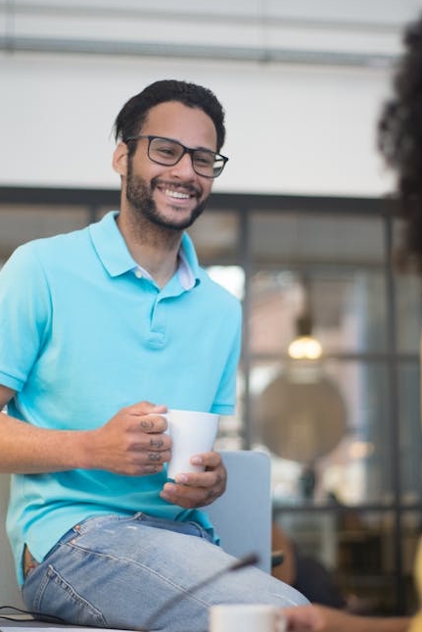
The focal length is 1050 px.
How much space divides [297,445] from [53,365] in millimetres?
4625

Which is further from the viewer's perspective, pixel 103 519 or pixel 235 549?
pixel 235 549

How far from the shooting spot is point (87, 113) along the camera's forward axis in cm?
499

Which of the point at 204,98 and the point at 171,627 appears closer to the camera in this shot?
the point at 171,627

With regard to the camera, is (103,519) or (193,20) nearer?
(103,519)

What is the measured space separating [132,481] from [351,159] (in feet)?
12.3

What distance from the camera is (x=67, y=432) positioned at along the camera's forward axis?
1.65 meters

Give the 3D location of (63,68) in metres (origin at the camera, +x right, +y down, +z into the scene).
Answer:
(-0.71, -1.18, 5.01)

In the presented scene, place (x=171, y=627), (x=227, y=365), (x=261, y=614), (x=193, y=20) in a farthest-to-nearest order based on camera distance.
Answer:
(x=193, y=20)
(x=227, y=365)
(x=171, y=627)
(x=261, y=614)

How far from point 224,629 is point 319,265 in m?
5.14

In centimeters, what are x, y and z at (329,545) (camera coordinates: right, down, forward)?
(63, 122, 563)

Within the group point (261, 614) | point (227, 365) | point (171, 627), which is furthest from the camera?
point (227, 365)

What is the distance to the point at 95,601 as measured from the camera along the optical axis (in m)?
1.61

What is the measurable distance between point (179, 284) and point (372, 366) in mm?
3673

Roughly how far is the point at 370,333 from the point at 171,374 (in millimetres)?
4084

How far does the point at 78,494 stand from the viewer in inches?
68.3

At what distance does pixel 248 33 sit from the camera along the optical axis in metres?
5.19

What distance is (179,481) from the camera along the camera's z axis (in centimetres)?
159

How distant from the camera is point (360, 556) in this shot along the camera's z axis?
5.57 m

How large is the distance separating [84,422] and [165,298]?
29cm

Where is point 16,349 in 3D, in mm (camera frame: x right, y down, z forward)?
(-327, 56, 1766)

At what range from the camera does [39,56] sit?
4.99 meters

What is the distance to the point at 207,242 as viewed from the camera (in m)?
5.41
